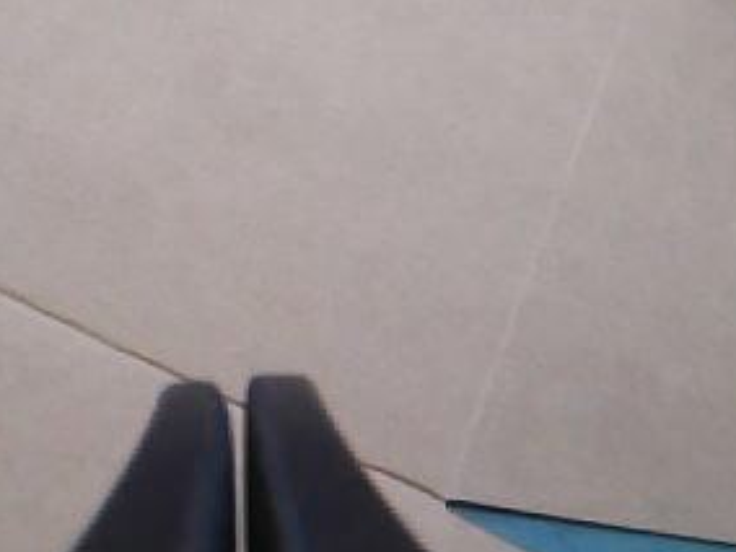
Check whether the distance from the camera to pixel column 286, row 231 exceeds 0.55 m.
No
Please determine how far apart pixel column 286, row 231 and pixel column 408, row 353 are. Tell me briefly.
0.038 m or so.
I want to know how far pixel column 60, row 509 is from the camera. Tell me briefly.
About 0.253 m from the camera.
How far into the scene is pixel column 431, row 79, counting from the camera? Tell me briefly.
Estimated at 0.313 m.
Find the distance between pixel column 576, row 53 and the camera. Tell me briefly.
Somewhere near 0.325 m.
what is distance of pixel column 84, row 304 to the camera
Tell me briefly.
Estimated at 0.271 m.
